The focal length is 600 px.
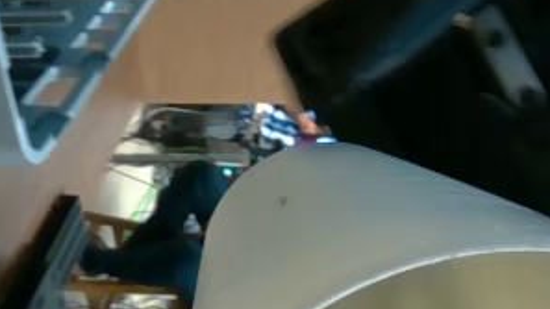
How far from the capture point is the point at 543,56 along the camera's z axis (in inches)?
7.20

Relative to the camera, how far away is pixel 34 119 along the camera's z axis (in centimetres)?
37.4

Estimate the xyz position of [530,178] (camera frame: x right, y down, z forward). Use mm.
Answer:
(72, 7, 187)

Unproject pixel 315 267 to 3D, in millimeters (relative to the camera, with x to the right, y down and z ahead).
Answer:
(5, 16, 85)

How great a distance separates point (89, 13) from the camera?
0.524 m

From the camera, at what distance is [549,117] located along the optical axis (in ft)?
0.599

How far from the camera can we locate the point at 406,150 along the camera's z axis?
197 millimetres

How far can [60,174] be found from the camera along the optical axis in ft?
2.024

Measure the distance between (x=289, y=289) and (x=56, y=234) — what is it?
54.1 cm

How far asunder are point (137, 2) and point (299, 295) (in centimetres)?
52.5

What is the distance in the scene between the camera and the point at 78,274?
62.2 centimetres

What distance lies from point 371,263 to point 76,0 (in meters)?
0.524

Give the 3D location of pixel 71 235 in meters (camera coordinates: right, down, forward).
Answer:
(-0.213, 0.085, 0.601)

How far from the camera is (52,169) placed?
0.599 m

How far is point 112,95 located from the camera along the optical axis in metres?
0.780

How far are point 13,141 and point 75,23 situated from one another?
8.35 inches
